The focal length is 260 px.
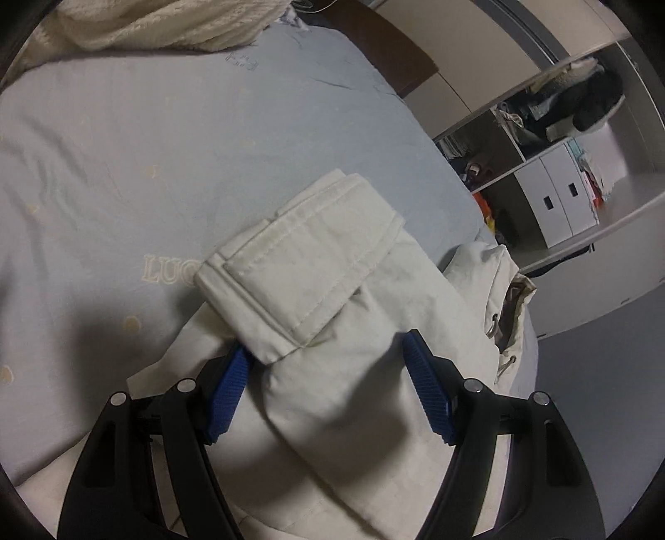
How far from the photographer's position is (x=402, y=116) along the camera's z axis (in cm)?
65.3

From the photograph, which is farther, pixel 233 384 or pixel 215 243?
pixel 215 243

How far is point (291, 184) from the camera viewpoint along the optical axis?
273mm

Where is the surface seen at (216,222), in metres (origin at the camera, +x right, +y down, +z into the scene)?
(-0.096, -0.042, 0.201)

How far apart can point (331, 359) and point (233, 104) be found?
32.9cm

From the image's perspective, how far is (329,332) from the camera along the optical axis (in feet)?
0.349

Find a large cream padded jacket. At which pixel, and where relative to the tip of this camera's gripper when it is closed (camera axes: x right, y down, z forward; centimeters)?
(345, 332), offset (0.6, -1.0, -2.1)

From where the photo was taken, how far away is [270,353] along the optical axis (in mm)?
97

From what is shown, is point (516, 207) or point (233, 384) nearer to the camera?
point (233, 384)

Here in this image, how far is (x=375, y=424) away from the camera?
0.103 m

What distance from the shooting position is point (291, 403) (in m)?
0.097

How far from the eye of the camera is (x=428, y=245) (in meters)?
0.422

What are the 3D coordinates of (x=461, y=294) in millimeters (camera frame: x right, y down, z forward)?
(169, 30, 297)

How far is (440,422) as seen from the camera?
0.225ft

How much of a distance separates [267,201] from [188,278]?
0.371 ft

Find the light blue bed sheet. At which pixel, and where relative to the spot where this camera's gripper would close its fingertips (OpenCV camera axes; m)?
(125, 158), offset (-0.185, -0.138, 0.028)

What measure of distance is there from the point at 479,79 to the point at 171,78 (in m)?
1.364

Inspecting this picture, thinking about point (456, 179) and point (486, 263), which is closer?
point (486, 263)

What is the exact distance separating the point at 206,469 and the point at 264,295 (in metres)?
0.067
